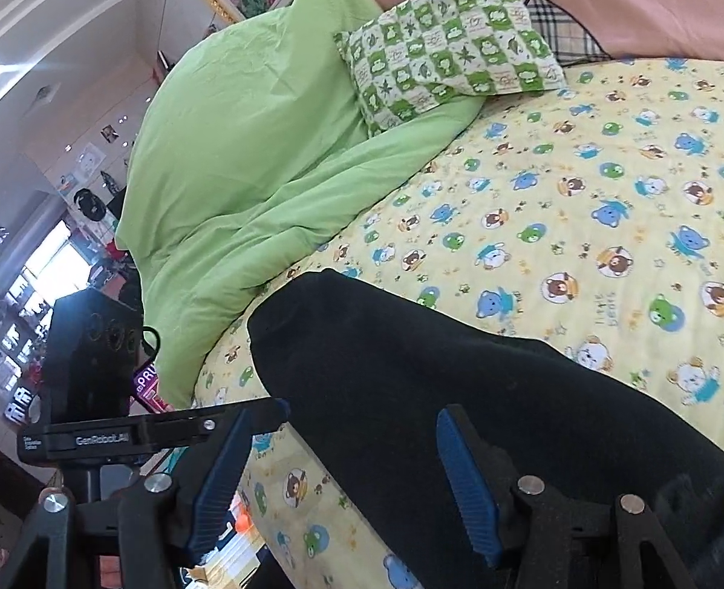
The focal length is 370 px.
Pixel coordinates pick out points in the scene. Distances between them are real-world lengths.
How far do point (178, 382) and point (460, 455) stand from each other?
0.45m

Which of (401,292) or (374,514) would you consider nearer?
(374,514)

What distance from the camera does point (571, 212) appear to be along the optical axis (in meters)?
0.29

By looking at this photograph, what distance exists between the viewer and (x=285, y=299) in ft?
1.21

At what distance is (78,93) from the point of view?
192.8 cm

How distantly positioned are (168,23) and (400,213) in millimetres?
2142

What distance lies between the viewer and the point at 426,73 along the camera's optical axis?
473 millimetres

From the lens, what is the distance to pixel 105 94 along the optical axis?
6.953ft

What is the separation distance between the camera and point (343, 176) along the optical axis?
526 mm

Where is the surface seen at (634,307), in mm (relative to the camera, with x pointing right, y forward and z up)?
(182, 200, -6)

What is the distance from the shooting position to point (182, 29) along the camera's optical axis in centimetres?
149.1

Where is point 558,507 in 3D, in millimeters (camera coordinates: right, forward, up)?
(43, 62, -45)

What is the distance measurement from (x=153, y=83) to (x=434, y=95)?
9.557 feet

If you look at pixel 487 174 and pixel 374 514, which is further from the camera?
pixel 487 174

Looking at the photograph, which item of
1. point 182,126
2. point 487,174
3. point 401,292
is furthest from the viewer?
point 182,126

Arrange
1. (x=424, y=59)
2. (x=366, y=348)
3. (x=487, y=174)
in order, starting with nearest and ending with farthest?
(x=366, y=348) → (x=487, y=174) → (x=424, y=59)

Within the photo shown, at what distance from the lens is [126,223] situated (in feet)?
2.11

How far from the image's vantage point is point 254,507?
0.28 m

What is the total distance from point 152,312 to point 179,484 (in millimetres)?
612

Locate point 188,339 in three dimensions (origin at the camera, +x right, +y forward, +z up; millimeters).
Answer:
(-240, 474, -60)

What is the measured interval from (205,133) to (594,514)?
28.41 inches

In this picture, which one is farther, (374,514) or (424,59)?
(424,59)

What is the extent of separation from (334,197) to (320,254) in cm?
8.6
